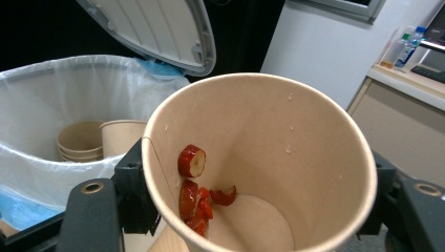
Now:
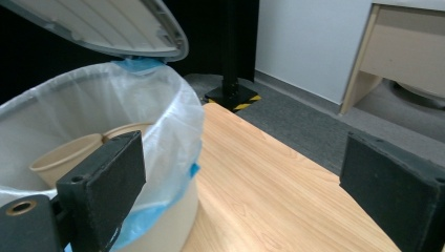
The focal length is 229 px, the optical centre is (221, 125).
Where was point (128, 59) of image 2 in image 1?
[152, 61]
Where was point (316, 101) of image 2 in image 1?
hidden
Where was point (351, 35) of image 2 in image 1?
[342, 96]
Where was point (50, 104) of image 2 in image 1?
[64, 79]
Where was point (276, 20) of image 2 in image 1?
[280, 63]
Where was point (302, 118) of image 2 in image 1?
hidden
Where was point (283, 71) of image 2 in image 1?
hidden
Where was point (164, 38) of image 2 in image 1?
[197, 54]
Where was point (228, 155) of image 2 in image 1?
hidden
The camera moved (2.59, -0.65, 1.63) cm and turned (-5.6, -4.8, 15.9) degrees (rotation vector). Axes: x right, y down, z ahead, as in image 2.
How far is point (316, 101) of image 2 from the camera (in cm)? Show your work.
In image 1: hidden, so can't triangulate
Depth ~ 160.2 cm
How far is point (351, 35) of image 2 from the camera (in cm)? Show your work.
In image 1: (342, 96)
Lens distortion: small
Corrected for the turn = (342, 96) rotated by (5.6, 4.8, -15.9) degrees = (354, 34)
Shift in x = 354 - 351 = 3 px, too small to triangulate
Depth ~ 124.3 cm
